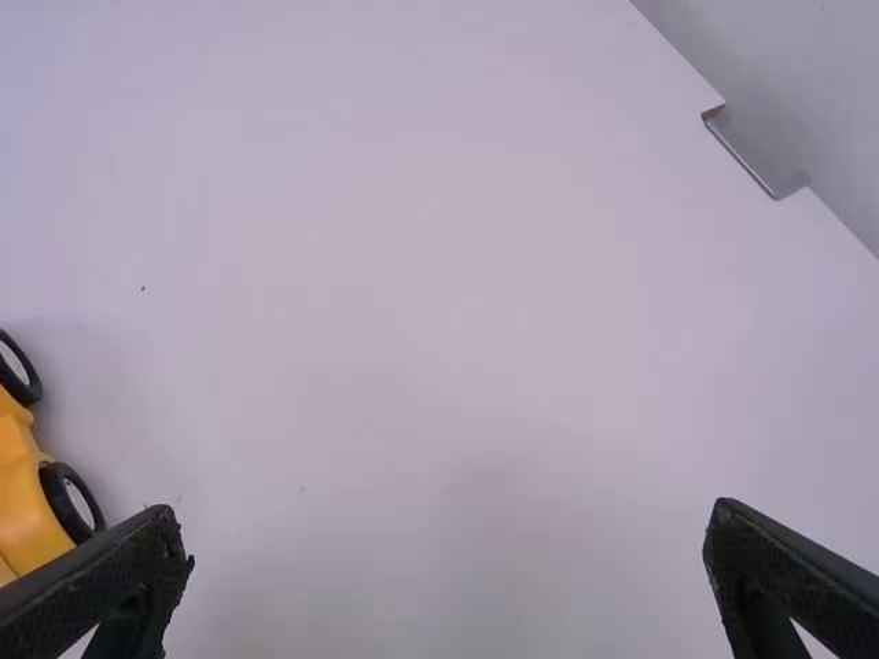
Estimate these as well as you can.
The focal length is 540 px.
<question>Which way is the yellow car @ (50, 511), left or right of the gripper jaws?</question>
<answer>left</answer>
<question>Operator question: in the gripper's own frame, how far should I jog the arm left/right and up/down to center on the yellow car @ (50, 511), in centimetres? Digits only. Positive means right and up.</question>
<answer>[-9.6, -2.2]</answer>
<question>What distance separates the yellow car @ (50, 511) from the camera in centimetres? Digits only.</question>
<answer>12.9</answer>
